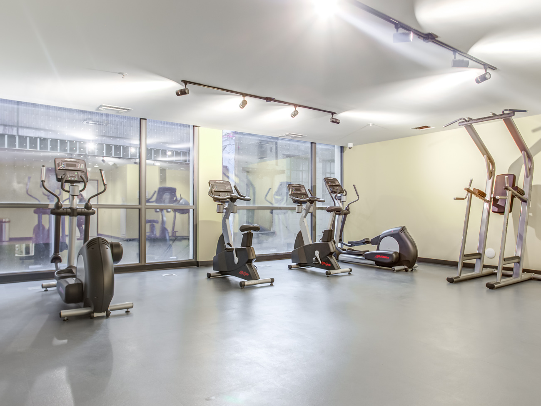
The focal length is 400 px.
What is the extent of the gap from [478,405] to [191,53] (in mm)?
3703

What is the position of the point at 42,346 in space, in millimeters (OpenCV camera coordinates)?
(-1716, 1081, 3125)

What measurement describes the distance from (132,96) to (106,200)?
2.02m

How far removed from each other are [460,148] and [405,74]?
3.50 m

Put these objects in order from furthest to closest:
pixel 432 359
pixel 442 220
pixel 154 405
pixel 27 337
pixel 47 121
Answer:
pixel 442 220, pixel 47 121, pixel 27 337, pixel 432 359, pixel 154 405

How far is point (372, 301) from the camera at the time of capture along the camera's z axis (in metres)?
4.51

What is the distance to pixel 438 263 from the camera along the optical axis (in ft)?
24.8

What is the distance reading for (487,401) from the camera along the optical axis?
83.5 inches

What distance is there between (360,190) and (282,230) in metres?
2.08

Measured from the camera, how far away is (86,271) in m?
3.97

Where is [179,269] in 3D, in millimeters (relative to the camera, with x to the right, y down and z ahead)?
(-1569, 1149, 7060)

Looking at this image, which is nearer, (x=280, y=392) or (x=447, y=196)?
(x=280, y=392)

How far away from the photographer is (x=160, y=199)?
7216mm

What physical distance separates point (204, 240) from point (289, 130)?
8.63ft

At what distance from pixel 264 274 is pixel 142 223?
2.30m

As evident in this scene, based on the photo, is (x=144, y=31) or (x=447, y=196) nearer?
(x=144, y=31)

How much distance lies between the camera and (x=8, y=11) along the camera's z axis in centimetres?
324

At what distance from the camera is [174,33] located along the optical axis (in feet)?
11.7

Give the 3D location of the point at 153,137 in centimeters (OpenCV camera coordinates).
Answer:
(-207, -117, 717)

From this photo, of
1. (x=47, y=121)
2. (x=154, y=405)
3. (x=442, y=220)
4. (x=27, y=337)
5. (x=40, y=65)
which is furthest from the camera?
(x=442, y=220)

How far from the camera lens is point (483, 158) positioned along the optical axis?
6.89 meters

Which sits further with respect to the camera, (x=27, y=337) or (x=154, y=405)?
(x=27, y=337)

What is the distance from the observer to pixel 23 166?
20.2ft
